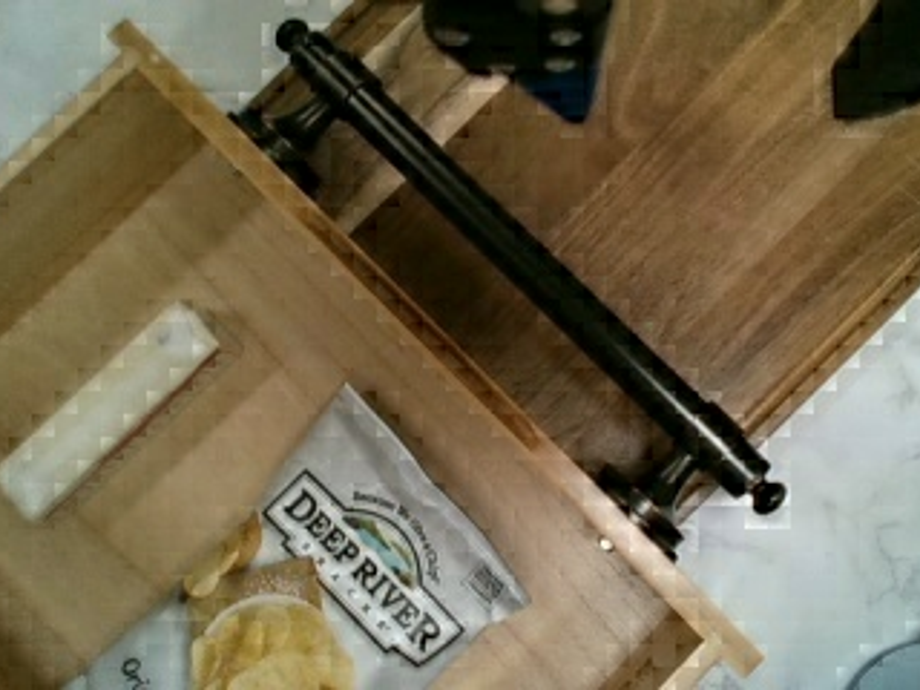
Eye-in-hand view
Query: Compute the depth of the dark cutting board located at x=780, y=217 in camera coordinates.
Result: Its depth is about 44.7 cm.
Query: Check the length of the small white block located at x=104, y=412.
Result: Maybe 11.3 cm.
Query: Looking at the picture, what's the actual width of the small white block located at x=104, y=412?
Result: Around 3.0 cm across.
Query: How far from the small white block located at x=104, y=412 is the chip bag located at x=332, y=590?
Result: Roughly 12.9 cm.
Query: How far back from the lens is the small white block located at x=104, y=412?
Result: About 39.6 cm.
